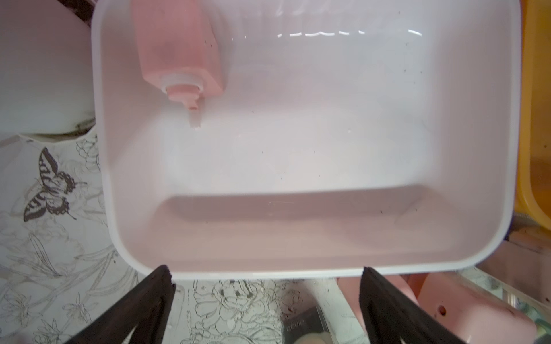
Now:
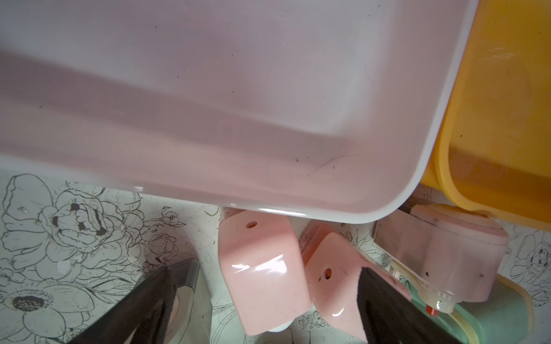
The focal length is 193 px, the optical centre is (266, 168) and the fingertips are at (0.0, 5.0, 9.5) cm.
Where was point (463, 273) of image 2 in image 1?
out of view
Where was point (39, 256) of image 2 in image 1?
[216, 318]
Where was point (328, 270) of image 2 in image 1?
[441, 308]
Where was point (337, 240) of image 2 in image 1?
[439, 276]
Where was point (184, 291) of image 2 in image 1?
[325, 335]
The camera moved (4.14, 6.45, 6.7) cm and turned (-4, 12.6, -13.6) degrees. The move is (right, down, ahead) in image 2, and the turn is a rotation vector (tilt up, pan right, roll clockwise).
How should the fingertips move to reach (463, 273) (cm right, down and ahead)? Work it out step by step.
Match in image 1: out of view, so can't triangulate
Depth: about 14.4 cm
Right of the camera: about 14.8 cm
Down from the camera: about 7.4 cm
Offset = (right, down, depth) - fingertips = (14.8, 7.4, 14.4) - (0.0, 5.0, 9.5) = (14.8, 2.4, 4.9) cm
If I closed now, would that point be between the fingertips? no
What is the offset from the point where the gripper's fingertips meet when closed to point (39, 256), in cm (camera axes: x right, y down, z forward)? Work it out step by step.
Match in image 1: (216, 318)
Lens distortion: small
Corrected for the turn = (216, 318) rotated by (4, -12.6, 13.6) degrees = (136, 290)
Disparity in x = 136 - 39 = 97 px
Pixels from centre = 136 - 266 = -130 px
Depth = (focal length * move right - pixels from centre * move ahead) / disparity = (193 * 4.14 - (-130) * 6.7) / 97 = (799.02 - (-871)) / 97 = 1670.02 / 97 = 17.2 cm
Right of the camera: about -20.3 cm
Down from the camera: about 7.5 cm
Offset = (right, down, depth) - fingertips = (-20.3, 7.5, 17.2) - (0.0, 5.0, 9.5) = (-20.3, 2.5, 7.7) cm
If I closed now, would that point be between the fingertips? no
